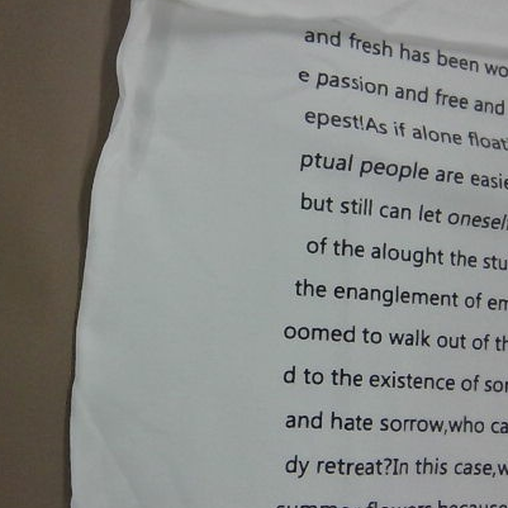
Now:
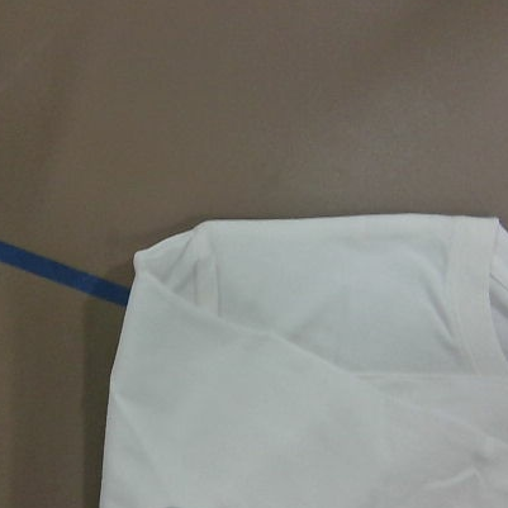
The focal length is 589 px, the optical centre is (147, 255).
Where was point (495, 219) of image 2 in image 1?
out of view
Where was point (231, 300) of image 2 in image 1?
out of view
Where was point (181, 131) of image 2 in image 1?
out of view
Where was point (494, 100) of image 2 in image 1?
out of view
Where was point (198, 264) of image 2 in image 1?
out of view
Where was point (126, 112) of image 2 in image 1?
out of view
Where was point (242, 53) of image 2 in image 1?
out of view
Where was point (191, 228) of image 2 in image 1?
out of view
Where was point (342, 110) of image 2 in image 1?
out of view
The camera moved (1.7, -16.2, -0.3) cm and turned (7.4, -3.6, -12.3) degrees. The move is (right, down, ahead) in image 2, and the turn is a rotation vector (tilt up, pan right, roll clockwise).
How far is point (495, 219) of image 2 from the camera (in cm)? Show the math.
Same point in image 1: out of view, so can't triangulate
Depth by eye ≈ 34.7 cm
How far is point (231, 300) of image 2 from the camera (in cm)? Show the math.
Same point in image 1: out of view, so can't triangulate
Depth by eye ≈ 31.1 cm
